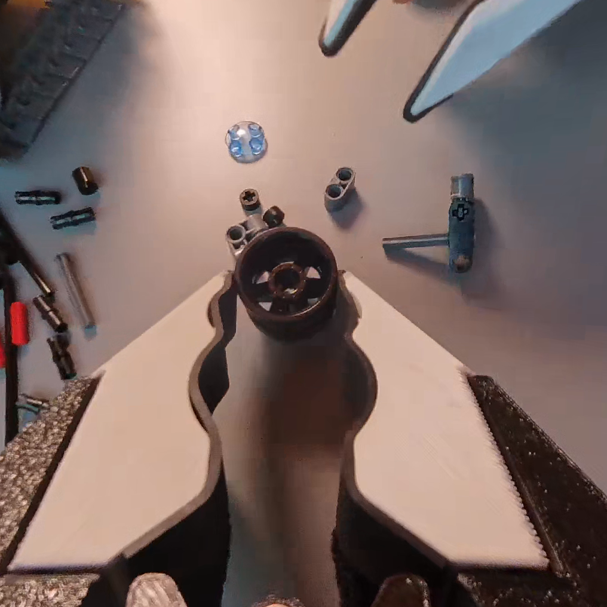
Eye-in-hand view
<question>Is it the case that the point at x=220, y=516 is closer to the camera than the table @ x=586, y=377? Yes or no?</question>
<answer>yes</answer>
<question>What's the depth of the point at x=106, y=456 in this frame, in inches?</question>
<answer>Close to 3.0 in.</answer>
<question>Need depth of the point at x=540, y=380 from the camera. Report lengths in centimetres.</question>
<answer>Estimated at 15.4 cm.</answer>
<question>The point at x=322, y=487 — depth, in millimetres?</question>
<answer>The depth is 144 mm.</answer>
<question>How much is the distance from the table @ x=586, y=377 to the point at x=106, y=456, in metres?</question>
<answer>Roughly 0.144 m in a straight line.</answer>
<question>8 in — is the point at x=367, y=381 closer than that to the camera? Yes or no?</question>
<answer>yes</answer>
